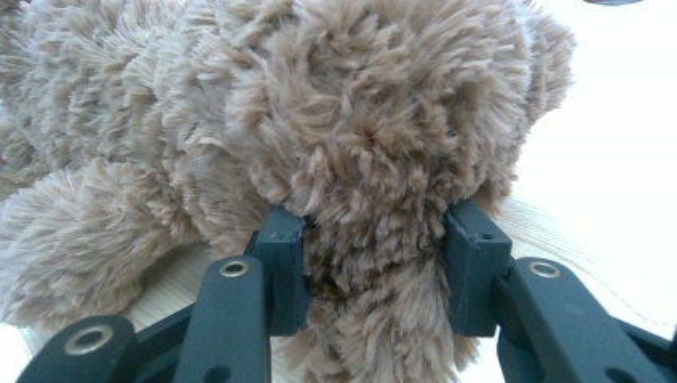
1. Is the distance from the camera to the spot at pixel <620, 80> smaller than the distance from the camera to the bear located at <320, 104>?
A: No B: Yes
A
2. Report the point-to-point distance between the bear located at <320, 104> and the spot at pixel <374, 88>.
1.2 cm
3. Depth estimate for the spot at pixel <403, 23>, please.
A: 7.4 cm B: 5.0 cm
A
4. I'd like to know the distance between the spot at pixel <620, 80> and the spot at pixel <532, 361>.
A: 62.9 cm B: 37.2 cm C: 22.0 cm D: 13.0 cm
C
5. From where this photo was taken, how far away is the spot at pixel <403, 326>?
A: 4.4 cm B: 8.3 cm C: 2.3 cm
B
